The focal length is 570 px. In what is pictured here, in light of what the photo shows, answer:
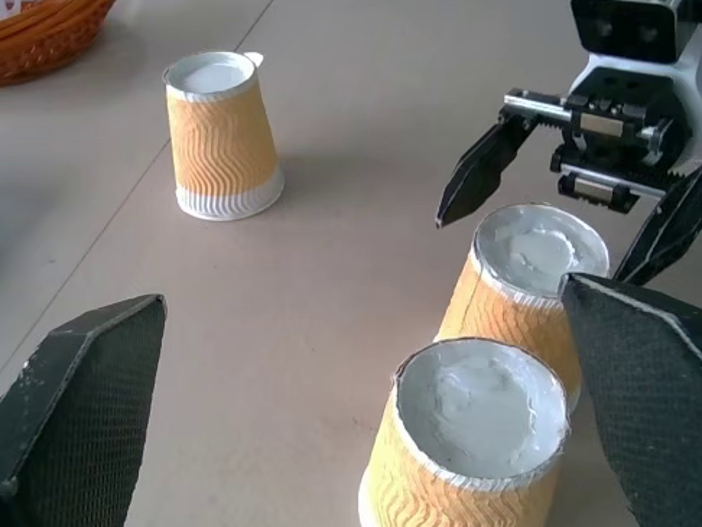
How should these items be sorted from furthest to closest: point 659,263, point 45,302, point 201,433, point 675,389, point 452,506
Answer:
point 45,302 > point 201,433 > point 659,263 > point 452,506 > point 675,389

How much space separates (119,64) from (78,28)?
0.044 meters

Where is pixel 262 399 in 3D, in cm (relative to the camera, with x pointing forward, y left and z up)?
(26.9, 4.3, -6.5)

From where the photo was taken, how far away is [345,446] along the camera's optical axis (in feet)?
0.829

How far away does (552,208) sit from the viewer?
0.777 feet

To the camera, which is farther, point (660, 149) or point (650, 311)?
point (660, 149)

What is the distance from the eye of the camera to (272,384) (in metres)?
0.275

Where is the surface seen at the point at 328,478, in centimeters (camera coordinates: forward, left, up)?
(24.2, 1.0, -9.3)

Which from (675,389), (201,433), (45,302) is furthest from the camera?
(45,302)

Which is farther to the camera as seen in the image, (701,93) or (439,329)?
(439,329)

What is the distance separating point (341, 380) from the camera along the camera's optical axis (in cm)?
27.7

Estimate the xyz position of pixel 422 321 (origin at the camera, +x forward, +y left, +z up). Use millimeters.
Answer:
(302, -37, -31)

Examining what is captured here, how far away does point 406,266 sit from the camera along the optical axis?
0.330 metres

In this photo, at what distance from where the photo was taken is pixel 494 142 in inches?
10.66

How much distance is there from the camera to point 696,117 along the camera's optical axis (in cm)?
24.5

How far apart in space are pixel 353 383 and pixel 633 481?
0.199 meters

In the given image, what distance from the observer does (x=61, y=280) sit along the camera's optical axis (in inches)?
12.62

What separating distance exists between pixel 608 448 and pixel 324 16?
0.546 m

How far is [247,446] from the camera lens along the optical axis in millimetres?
252

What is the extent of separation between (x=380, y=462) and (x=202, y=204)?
0.698ft

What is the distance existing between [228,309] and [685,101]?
233mm

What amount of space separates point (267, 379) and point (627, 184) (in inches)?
7.37

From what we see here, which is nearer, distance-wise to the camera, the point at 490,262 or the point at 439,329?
the point at 490,262
